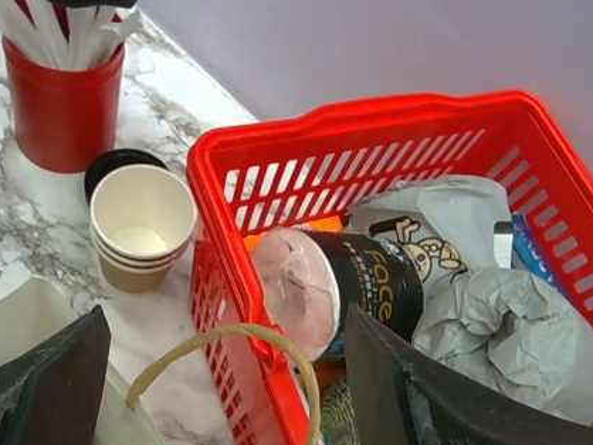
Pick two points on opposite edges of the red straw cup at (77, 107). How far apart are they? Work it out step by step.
Real size ~ 9.9 cm
Endpoints: (11, 104), (116, 109)
Apparent size = sqrt((116 - 11)**2 + (109 - 104)**2) = 105 px
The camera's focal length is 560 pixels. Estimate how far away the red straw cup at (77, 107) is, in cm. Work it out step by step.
Distance from the camera = focal length * real size / apparent size = 560 * 9.9 / 105 = 52.8 cm
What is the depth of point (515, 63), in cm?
46.4
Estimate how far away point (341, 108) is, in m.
0.405
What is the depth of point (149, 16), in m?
0.737
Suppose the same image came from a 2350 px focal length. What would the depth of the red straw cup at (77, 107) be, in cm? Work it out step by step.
Distance from the camera = focal length * real size / apparent size = 2350 * 9.9 / 105 = 221.6 cm
